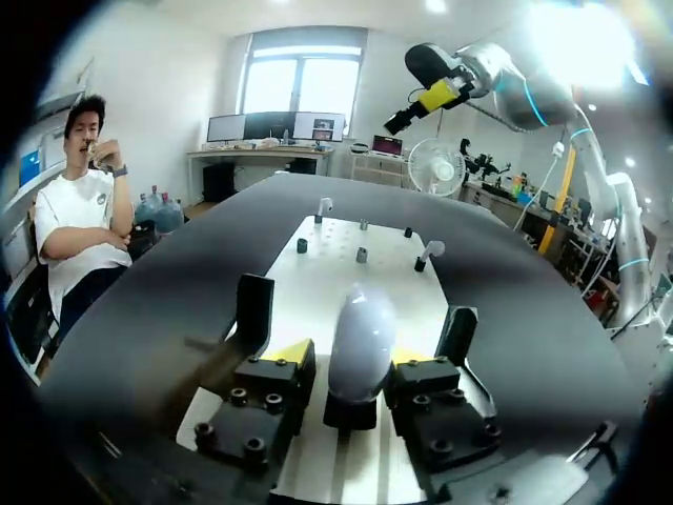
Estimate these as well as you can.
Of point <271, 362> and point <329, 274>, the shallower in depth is point <271, 362>.
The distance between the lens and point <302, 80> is 2.14 meters.
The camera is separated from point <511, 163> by 2.24 meters.
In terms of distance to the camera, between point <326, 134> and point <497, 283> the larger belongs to point <326, 134>.
